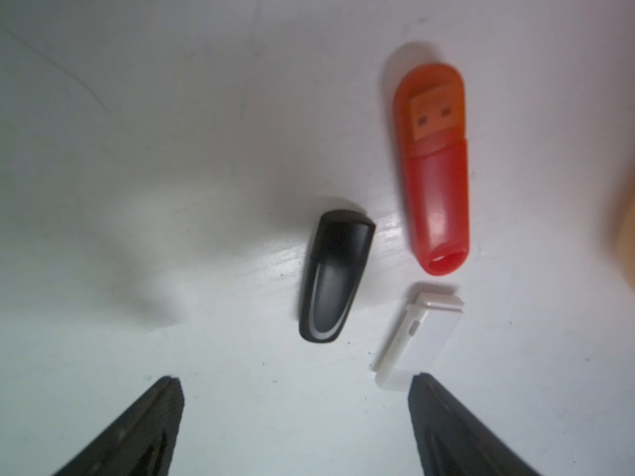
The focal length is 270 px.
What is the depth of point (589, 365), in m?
0.14
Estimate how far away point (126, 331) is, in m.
0.11
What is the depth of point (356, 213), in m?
0.09
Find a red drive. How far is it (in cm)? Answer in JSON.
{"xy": [428, 109], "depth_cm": 6.9}
